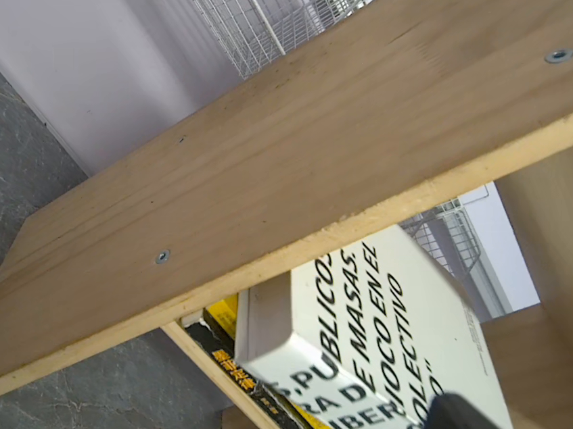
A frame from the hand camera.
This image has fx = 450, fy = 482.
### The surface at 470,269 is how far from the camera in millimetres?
approx. 715 mm

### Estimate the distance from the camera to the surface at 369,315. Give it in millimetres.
approx. 284 mm

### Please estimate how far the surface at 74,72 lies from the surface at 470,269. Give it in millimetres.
approx. 595 mm

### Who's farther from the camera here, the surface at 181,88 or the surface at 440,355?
the surface at 181,88

